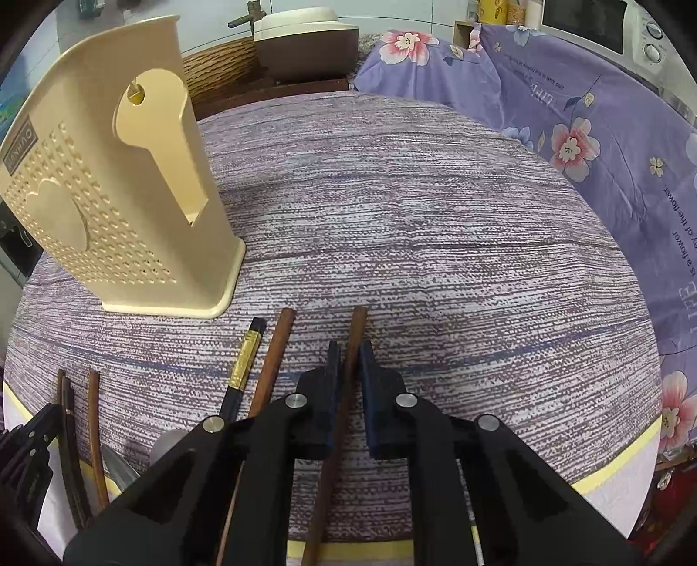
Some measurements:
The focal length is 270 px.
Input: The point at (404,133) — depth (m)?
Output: It's 0.254 m away.
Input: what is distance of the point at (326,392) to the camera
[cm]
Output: About 8.0 cm from the camera.
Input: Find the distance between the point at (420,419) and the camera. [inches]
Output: 2.6 in or so.
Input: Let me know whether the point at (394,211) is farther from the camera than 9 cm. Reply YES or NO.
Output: YES
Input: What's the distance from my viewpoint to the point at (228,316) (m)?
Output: The depth is 0.144 m.
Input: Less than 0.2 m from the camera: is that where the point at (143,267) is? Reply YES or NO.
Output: YES
